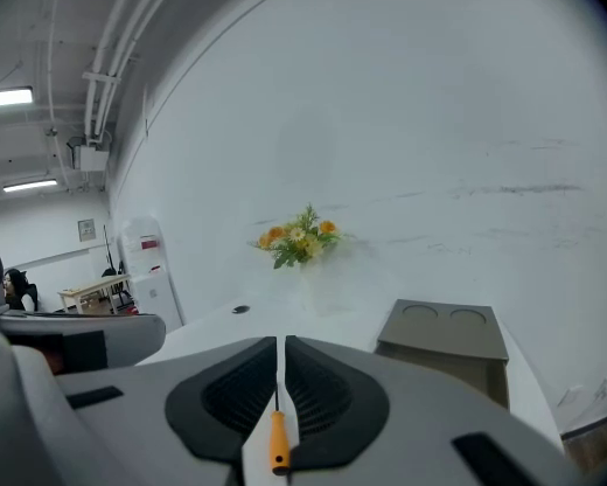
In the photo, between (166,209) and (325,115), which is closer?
(325,115)

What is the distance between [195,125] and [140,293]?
1.189m

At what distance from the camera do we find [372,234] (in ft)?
1.457

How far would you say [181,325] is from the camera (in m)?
1.165

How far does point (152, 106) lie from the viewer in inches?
38.19

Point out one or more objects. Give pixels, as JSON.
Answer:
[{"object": "screwdriver", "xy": [277, 437]}]

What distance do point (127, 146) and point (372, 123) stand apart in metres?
2.603

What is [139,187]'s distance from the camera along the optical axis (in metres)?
1.281

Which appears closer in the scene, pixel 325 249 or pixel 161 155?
pixel 325 249

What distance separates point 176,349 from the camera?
0.351 metres

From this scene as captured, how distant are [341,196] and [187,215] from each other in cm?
83.3

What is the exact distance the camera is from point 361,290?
478 mm

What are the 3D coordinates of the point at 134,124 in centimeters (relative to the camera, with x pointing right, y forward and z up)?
(-172.6, 118.5, 130.9)

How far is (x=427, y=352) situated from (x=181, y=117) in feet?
4.590

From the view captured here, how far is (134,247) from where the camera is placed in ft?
3.116

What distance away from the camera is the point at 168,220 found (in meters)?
0.993

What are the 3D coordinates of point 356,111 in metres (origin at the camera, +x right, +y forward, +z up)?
(0.145, 0.403, 0.341)

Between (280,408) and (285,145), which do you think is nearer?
(280,408)
